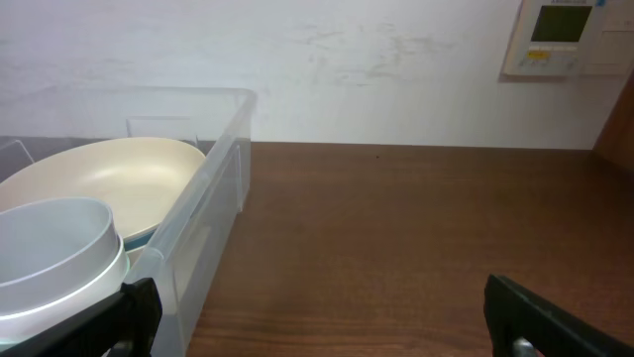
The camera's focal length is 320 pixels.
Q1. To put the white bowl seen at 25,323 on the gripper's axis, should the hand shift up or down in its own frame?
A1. down

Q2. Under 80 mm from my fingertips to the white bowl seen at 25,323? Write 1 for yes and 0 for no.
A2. 0

